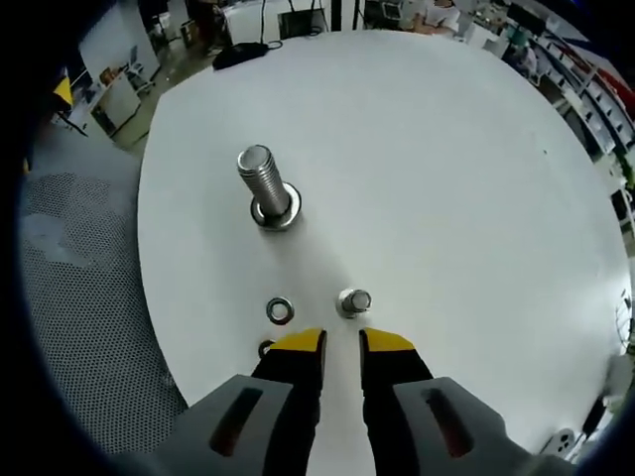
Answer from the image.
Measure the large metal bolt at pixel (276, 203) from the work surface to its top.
0.070 m.
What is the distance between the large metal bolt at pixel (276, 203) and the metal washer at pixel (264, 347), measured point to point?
0.100 m.
